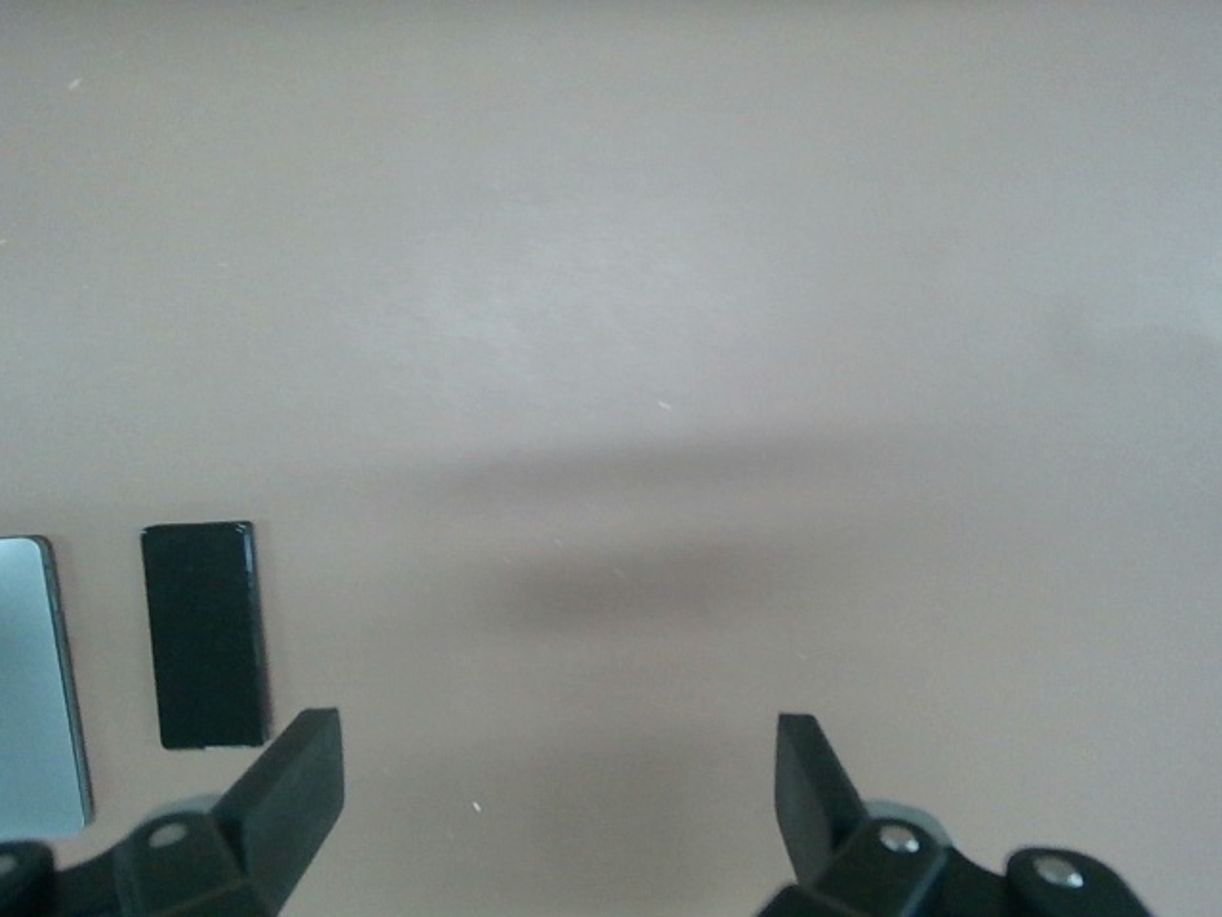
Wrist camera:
Input: Give me the width of the phone at pixel (201, 581), please. (in mm) Roughly is fine.
Output: Roughly 77 mm.
Input: Before I go further, how long is the phone at pixel (201, 581)? (in mm) Roughly is fine.
Output: Roughly 159 mm.
